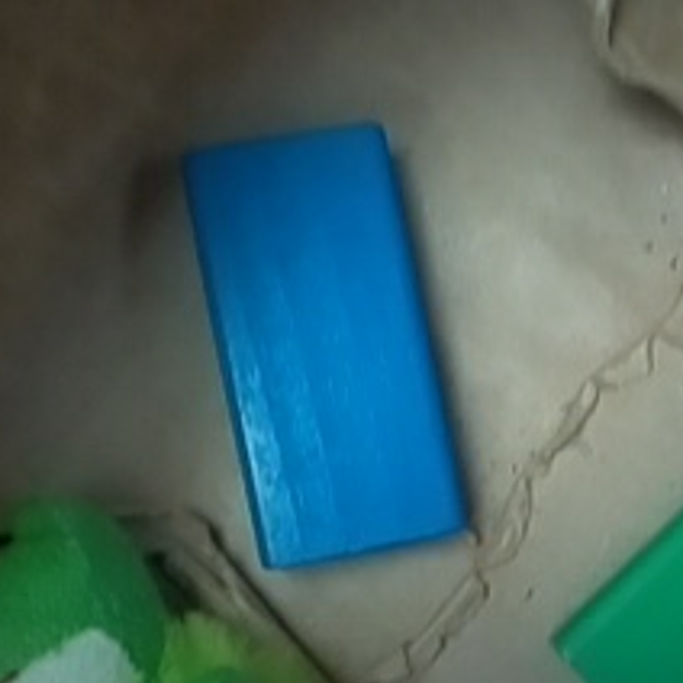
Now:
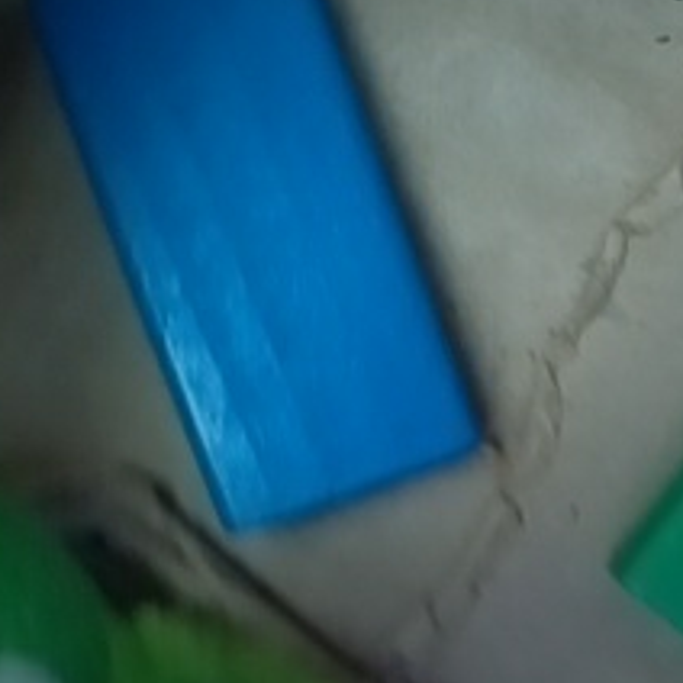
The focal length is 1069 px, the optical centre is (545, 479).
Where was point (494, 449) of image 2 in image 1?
[474, 536]
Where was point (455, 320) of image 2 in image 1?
[460, 434]
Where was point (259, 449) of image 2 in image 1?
[298, 508]
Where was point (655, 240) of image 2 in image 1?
[621, 395]
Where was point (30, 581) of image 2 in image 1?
[118, 578]
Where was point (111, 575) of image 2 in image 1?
[167, 588]
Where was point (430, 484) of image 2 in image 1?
[421, 556]
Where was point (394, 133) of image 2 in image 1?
[435, 288]
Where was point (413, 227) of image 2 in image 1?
[439, 359]
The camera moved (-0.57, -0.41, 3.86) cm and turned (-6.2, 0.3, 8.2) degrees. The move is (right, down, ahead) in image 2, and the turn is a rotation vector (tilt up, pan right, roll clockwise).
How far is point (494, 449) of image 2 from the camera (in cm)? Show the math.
Same point in image 1: (474, 536)
Lens distortion: small
Without the rotation = (474, 536) rotated by (6.2, -0.3, -8.2) degrees = (469, 431)
Parallax in x = 469 - 494 = -25 px
Pixels from centre = 469 - 545 = -76 px
Depth = (focal length · move right - pixels from centre · move ahead) / parallax = (1069 · (-0.57) - (-76) · 3.86) / (-25) = (-609.33 - (-293.36)) / (-25) = -315.97 / (-25) = 12.6 cm
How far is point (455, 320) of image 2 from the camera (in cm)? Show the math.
Same point in image 1: (460, 434)
Lens distortion: small
Without the rotation = (460, 434) rotated by (6.2, -0.3, -8.2) degrees = (440, 331)
Parallax in x = 440 - 455 = -15 px
Pixels from centre = 440 - 545 = -105 px
Depth = (focal length · move right - pixels from centre · move ahead) / parallax = (1069 · (-0.57) - (-105) · 3.86) / (-15) = (-609.33 - (-405.3)) / (-15) = -204.03 / (-15) = 13.6 cm
